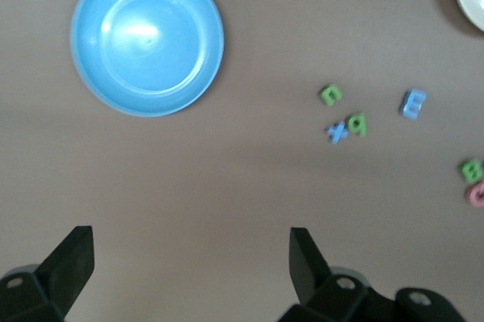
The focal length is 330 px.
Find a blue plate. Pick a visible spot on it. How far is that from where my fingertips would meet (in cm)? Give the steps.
Where the fingertips would meet: at (191, 245), depth ≈ 16.4 cm
Blue plate: at (147, 38), depth ≈ 45.5 cm
Forward = object depth - fingertip depth = 45.5 - 16.4 = 29.1 cm
Right of the fingertips ≈ -7.9 cm
Down from the fingertips ≈ -17.4 cm
Distance = √(forward² + right² + down²) = √(29.1² + (-7.9)² + (-17.4)²) = 34.8 cm
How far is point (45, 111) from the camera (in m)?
0.480
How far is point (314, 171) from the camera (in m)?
0.504
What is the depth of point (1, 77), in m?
0.469
